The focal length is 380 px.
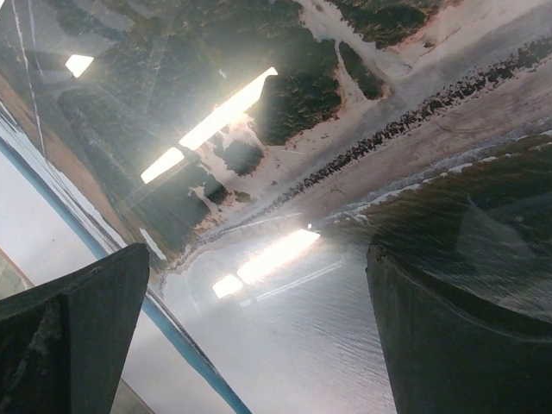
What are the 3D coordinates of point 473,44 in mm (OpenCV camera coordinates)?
(62, -51, 118)

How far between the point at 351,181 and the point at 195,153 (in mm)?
67

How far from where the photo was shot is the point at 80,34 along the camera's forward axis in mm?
153

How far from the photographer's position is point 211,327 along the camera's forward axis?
197 millimetres

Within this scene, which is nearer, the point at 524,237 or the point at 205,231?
the point at 524,237

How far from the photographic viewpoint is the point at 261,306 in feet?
0.597

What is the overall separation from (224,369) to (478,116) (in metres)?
0.174

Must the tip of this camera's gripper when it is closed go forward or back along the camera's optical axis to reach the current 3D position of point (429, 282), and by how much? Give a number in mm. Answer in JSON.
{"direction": "back", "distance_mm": 48}

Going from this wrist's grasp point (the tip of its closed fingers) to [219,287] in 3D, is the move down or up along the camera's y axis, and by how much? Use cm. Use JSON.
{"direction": "down", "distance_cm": 2.2}

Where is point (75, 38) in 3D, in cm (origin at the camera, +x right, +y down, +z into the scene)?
(-8.4, -7.1, 15.4)

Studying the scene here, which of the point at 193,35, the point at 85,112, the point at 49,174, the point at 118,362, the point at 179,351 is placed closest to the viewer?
the point at 118,362

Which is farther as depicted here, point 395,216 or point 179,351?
point 179,351

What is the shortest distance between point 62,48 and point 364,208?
14.4 centimetres

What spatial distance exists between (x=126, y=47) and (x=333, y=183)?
0.100 meters

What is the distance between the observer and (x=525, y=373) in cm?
5.6

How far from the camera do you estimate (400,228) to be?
14.8 centimetres

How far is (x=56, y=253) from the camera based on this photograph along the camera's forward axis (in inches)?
8.17

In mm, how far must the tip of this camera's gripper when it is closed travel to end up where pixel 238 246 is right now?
25

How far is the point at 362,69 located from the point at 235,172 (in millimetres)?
64

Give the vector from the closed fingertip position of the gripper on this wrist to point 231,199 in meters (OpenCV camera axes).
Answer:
(-0.012, -0.021, 0.014)

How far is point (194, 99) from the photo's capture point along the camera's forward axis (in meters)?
0.150

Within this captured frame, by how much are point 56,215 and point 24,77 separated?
2.75 inches

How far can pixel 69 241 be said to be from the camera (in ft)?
0.662

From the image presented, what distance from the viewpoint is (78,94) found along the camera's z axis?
164mm

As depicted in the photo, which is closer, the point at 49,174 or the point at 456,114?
the point at 456,114

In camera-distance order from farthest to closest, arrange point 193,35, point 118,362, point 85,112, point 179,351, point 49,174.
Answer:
point 179,351
point 49,174
point 85,112
point 193,35
point 118,362

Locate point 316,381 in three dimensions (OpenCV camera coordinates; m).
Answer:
(0.021, 0.089, 0.190)
